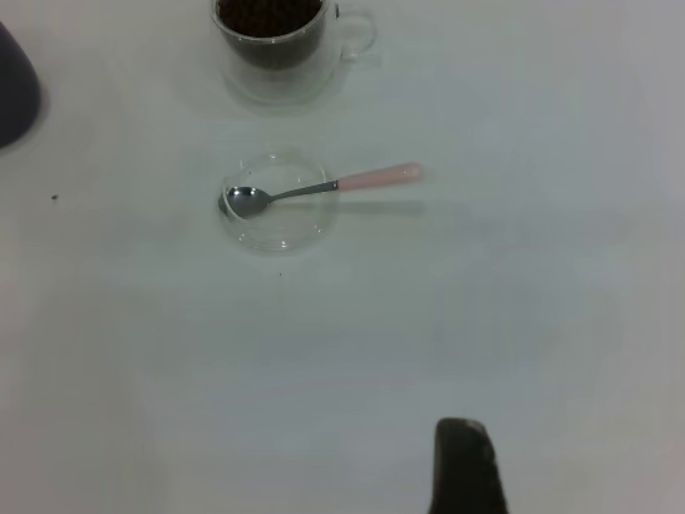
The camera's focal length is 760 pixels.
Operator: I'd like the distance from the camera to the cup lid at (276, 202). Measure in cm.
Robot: 55.2
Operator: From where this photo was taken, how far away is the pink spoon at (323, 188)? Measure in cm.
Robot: 55.5
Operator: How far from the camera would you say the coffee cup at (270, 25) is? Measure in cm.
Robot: 55.7
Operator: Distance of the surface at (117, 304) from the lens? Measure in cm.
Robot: 51.9
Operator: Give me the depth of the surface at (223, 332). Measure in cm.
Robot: 50.4
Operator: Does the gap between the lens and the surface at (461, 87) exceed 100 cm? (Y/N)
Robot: N
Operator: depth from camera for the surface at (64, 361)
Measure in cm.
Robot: 50.0
